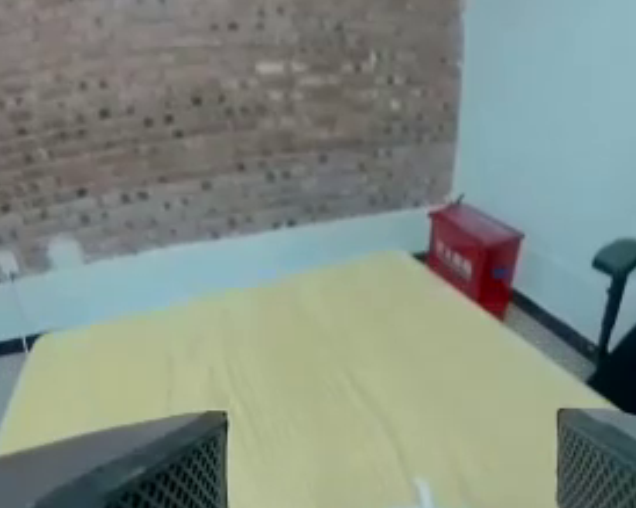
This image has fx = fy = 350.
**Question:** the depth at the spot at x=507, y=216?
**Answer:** 149.8 cm

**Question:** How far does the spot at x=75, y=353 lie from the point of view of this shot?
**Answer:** 41.9 cm

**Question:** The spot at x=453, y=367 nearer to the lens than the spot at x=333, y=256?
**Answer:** yep

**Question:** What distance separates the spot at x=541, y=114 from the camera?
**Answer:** 117.0 cm

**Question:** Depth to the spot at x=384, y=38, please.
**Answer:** 140.2 cm

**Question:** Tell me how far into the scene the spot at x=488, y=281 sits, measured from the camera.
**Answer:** 111.0 cm

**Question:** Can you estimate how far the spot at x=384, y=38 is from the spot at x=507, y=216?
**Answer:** 101.8 cm

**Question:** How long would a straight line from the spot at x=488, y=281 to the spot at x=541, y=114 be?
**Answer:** 74.3 cm

